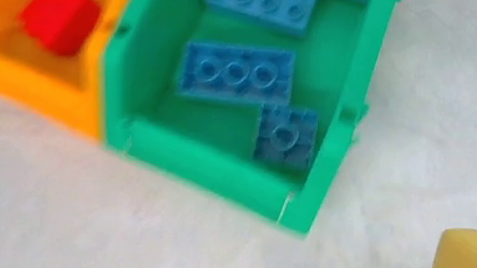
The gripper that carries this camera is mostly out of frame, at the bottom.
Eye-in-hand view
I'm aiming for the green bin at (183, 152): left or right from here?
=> Left.
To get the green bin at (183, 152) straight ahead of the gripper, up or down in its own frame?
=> Down.
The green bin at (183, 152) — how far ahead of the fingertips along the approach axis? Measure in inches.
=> About 5.5 inches.
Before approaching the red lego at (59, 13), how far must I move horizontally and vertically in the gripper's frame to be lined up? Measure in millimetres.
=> Left 92 millimetres and down 29 millimetres.
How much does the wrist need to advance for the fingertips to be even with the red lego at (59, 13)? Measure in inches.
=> About 8.8 inches.
